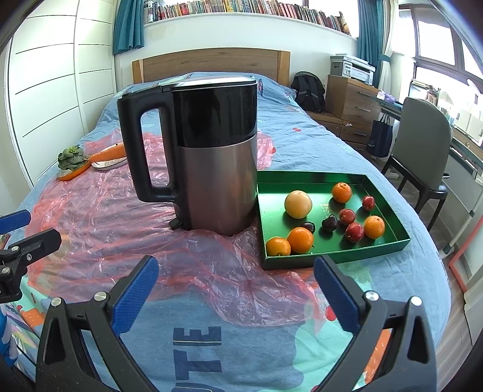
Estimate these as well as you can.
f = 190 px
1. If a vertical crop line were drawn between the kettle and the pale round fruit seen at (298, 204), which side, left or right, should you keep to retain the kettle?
Left.
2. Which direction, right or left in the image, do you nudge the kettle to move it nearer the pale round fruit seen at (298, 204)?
Right.
